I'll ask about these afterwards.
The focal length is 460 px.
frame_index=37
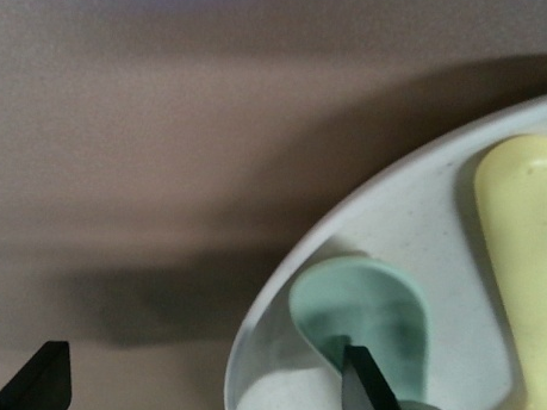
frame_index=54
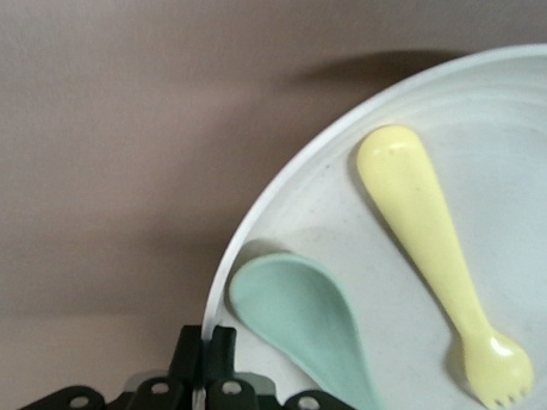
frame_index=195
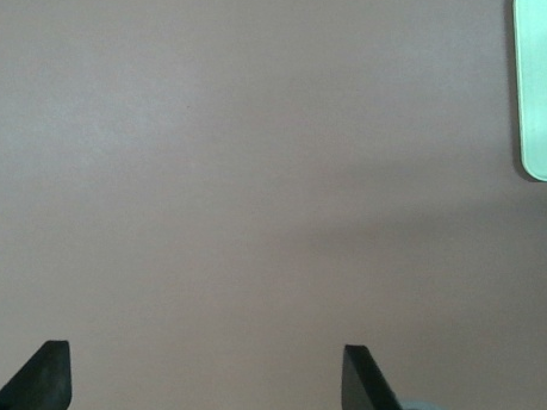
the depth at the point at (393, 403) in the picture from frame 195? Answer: Roughly 0.120 metres.
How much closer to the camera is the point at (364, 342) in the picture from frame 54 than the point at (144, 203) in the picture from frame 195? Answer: 0.419 metres.
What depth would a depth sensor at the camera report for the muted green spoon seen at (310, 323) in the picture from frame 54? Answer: Roughly 0.189 metres.
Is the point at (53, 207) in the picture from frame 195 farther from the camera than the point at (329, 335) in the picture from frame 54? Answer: Yes.
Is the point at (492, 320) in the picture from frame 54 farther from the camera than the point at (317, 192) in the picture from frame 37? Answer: Yes.
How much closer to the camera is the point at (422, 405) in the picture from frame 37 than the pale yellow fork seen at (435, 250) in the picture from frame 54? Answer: 0.053 metres.
